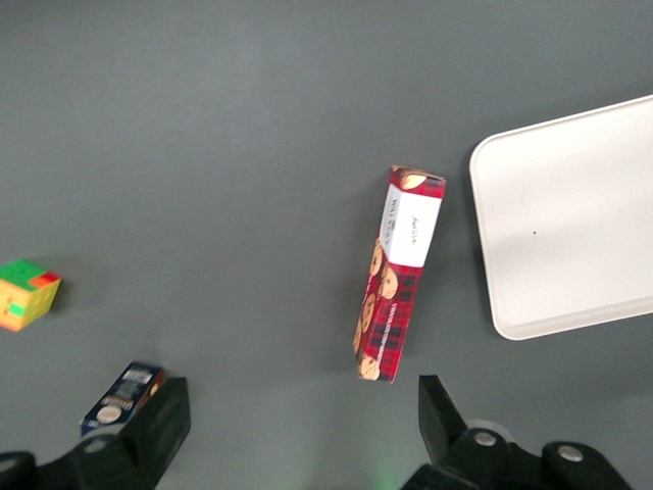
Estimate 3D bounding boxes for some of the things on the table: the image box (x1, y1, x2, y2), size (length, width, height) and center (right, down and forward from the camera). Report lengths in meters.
- red plaid cookie box: [353, 166, 446, 382], [0.233, 0.048, 0.088], [0.074, 0.029, 0.453] m

